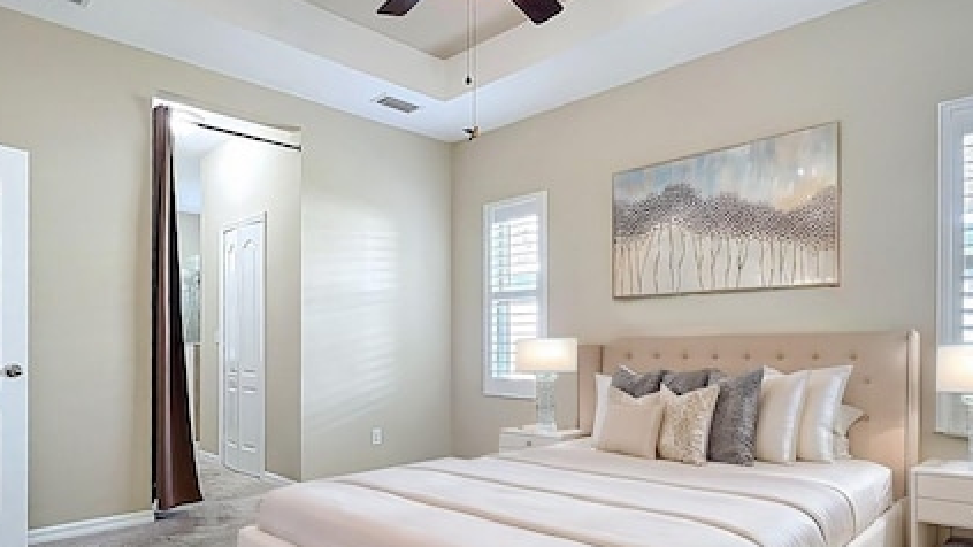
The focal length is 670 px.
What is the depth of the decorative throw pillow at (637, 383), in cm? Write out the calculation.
Endpoints: (611, 379), (661, 385)
True size ≈ 28.9 cm
Apparent size = √((661 − 611)² + (385 − 379)²) = 50 px
Depth = focal length × true size ÷ apparent size = 670 × 28.9 ÷ 50 = 387.3 cm
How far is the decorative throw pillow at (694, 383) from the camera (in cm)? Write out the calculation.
Endpoints: (661, 383), (719, 380)
True size ≈ 31.2 cm
Apparent size = √((719 − 661)² + (383 − 380)²) = 58 px
Depth = focal length × true size ÷ apparent size = 670 × 31.2 ÷ 58 = 360.4 cm
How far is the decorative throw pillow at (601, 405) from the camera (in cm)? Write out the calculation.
Endpoints: (602, 373), (599, 437)
True size ≈ 40.0 cm
Apparent size = √((602 − 599)² + (437 − 373)²) = 64 px
Depth = focal length × true size ÷ apparent size = 670 × 40.0 ÷ 64 = 418.8 cm
